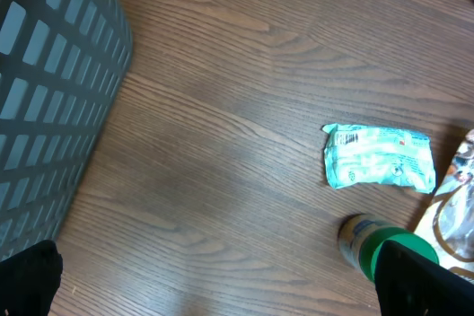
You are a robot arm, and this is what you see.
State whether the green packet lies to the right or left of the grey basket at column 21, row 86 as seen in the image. right
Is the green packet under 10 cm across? yep
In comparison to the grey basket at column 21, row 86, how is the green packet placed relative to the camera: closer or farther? farther
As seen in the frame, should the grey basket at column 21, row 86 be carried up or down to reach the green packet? down
